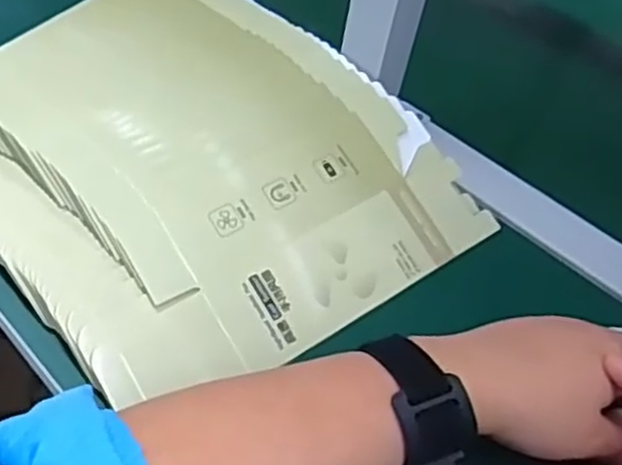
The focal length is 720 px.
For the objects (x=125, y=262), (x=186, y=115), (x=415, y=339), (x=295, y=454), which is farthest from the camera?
(x=186, y=115)

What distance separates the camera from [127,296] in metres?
0.407

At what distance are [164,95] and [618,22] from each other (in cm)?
65.0

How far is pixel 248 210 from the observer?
44.8 cm

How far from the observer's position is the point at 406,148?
0.511 metres

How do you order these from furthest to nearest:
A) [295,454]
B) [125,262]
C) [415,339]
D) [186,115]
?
[186,115]
[125,262]
[415,339]
[295,454]

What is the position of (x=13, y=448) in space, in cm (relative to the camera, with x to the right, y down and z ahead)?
(-12.4, 9.0, 29.6)

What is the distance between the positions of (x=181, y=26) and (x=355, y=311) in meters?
0.242

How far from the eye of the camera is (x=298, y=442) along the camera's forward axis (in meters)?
0.316

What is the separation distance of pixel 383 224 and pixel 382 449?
0.587 feet

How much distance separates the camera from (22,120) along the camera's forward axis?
445mm

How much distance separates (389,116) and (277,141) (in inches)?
3.47

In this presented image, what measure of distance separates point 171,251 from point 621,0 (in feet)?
2.317

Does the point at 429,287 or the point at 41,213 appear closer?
the point at 41,213

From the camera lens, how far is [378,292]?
0.464 metres

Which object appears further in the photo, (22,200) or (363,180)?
(363,180)

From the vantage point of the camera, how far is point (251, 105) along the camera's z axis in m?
0.487

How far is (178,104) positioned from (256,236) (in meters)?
0.109

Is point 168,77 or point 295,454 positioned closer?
point 295,454

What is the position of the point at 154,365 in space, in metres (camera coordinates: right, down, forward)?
(-0.085, 0.071, 0.390)

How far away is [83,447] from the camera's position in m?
0.294

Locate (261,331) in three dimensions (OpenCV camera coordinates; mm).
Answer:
(-30, 56, 424)

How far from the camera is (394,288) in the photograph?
468mm
